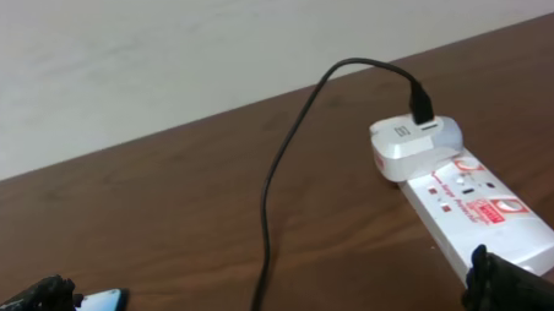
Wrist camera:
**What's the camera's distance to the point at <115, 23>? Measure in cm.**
about 53.6 cm

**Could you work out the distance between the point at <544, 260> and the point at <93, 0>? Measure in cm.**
about 56.2 cm

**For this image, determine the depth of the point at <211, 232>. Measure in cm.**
about 38.6 cm

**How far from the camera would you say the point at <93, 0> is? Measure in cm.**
about 52.0 cm

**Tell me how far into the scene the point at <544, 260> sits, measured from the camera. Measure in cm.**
about 25.2 cm

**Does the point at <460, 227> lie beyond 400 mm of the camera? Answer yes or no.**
no

